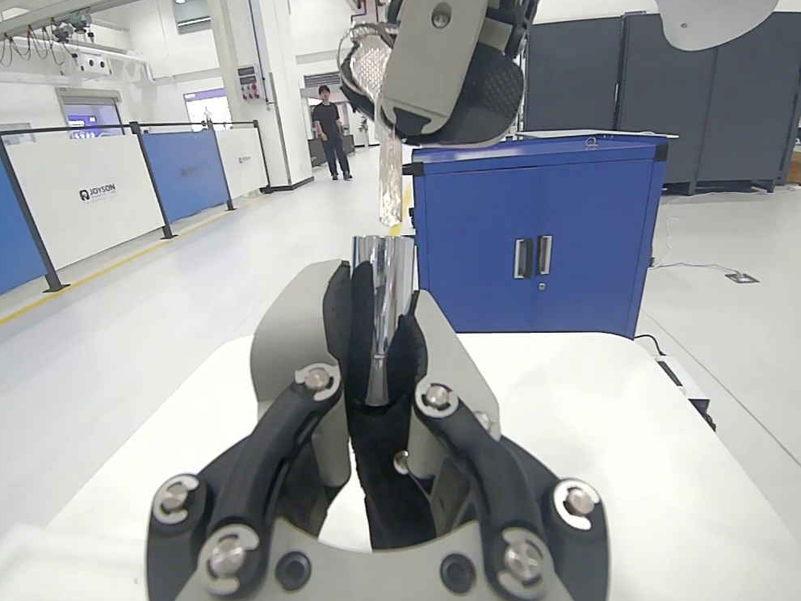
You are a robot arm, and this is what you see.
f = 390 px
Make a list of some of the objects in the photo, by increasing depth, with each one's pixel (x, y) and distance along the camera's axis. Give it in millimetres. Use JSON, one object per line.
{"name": "blue metal cabinet", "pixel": [552, 234], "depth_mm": 1012}
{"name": "white barrier panel", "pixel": [85, 198], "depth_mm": 3182}
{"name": "blue barrier panel", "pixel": [188, 173], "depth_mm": 4495}
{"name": "white barrier panel", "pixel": [240, 148], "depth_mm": 5533}
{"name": "dark gray cabinet", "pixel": [316, 152], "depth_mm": 7354}

